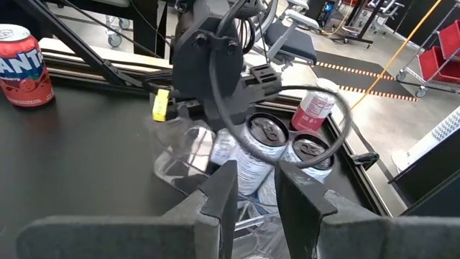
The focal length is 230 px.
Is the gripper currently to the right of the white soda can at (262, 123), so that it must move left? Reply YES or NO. NO
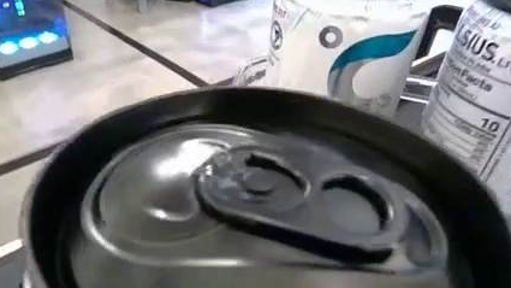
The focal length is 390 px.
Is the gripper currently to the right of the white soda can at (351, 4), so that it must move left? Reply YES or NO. NO
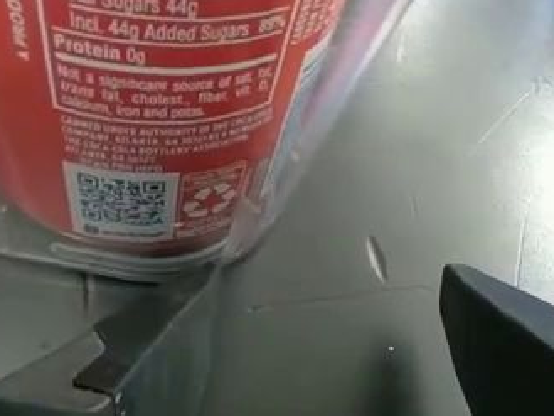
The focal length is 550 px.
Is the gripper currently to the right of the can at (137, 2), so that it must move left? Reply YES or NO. YES
